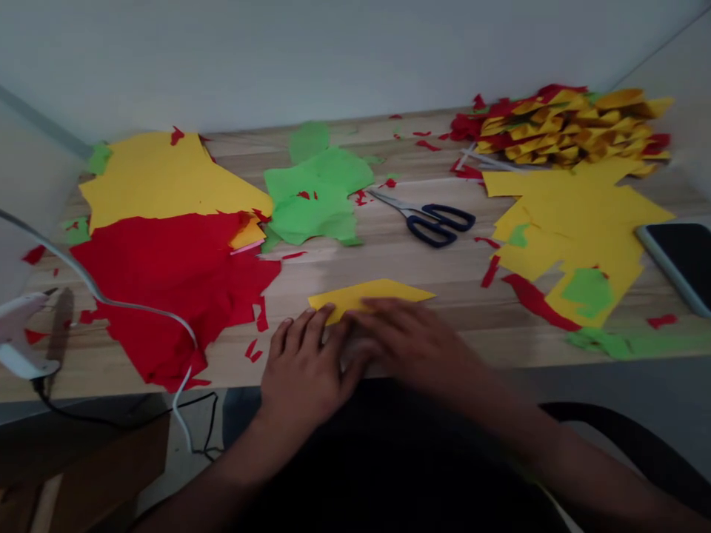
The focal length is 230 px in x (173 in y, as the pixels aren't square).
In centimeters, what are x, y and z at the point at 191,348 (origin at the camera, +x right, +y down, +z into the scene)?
(-19.4, 12.9, 25.0)

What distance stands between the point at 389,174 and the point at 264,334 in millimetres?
380

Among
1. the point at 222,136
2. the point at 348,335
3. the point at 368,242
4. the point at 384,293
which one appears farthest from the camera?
the point at 222,136

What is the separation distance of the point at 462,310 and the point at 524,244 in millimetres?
157

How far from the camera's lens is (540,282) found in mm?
330

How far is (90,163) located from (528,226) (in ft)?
2.570

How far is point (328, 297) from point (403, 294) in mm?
95

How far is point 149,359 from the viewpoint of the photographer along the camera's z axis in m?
0.230

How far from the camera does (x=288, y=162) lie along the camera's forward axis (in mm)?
395

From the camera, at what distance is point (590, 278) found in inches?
13.26

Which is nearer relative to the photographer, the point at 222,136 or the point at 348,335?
the point at 348,335

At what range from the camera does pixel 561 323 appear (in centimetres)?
30.4

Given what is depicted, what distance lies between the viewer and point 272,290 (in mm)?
297

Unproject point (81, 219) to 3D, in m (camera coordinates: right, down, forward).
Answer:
(-0.465, -0.107, 0.328)

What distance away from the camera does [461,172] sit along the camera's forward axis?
0.408 meters

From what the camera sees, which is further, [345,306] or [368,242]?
[368,242]

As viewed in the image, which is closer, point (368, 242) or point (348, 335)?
point (348, 335)

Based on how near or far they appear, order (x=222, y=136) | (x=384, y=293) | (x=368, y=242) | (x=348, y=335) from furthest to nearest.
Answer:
(x=222, y=136)
(x=368, y=242)
(x=384, y=293)
(x=348, y=335)

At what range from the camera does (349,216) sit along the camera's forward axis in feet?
1.134

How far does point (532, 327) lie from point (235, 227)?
16.47 inches

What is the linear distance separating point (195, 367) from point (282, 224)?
0.265m

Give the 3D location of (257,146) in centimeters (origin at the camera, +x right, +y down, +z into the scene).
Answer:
(-18.6, -30.3, 41.2)

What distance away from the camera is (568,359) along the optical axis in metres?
0.291
